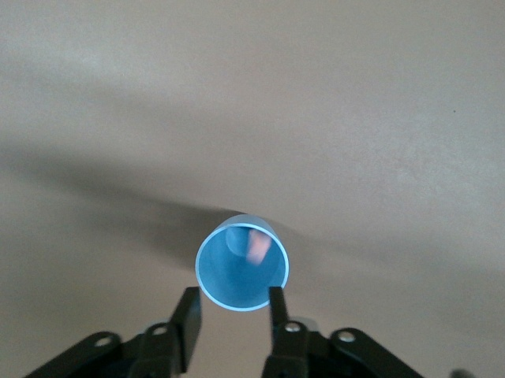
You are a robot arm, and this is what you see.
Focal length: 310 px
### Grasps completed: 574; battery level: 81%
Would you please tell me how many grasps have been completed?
574 grasps have been completed.

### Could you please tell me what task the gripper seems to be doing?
The gripper seems to be picking up or placing a blue cup.

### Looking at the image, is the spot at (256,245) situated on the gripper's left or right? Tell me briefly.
It's right for the spot at (256,245).

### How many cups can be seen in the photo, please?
One cup

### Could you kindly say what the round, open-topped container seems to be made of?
It seems to be made of plastic.

